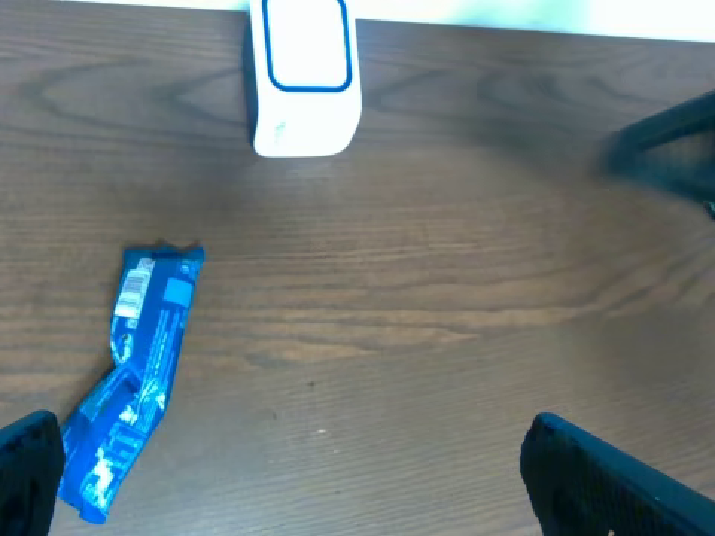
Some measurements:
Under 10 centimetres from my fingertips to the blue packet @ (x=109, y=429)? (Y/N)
N.
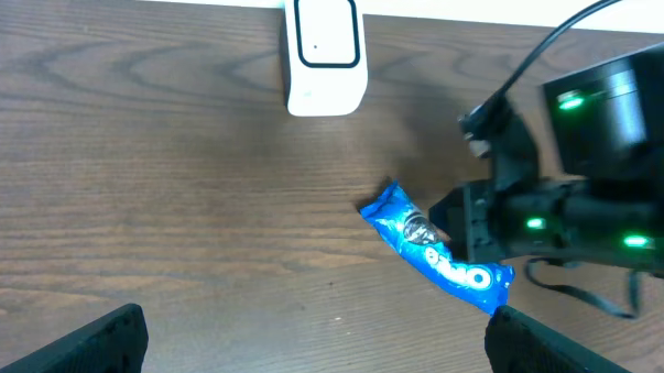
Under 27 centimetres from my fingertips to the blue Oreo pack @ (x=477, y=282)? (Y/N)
N.
